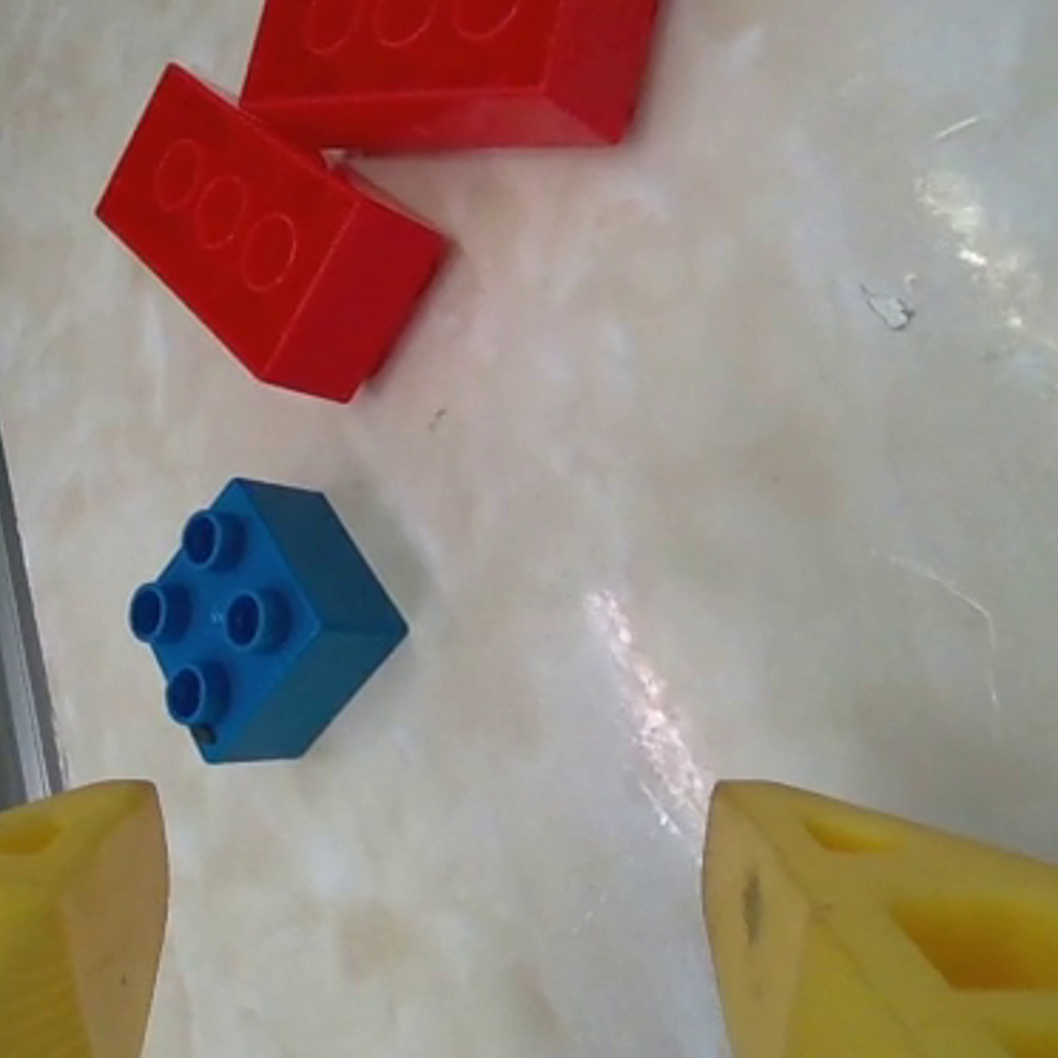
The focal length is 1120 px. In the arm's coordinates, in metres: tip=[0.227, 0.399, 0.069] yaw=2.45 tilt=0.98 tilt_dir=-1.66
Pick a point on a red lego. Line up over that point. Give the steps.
Red lego: at (280, 248)
Going straight down, the gripper lands at: (734, 811)
Gap right in the picture ≈ -0.055 m
Gap up in the picture ≈ 0.083 m
Picture right, in the arm's axes = (cos(yaw), sin(yaw)) = (cos(2.45), sin(2.45)) = (-0.770, 0.638)
Picture up, in the arm's axes = (-sin(yaw), cos(yaw)) = (-0.638, -0.770)
Move = gap right × picture right + gap up × picture up = -0.055 × (-0.770, 0.638) + 0.083 × (-0.638, -0.770) = (-0.011, -0.099) m
New position = tip + move = (0.227, 0.399) + (-0.011, -0.099) = (0.216, 0.300) m
Length of the move = √((-0.011)² + (-0.099)²) = 0.100 m
Lined up to begin with (within 0.02 m)? 0.100 ≥ 0.02, so no
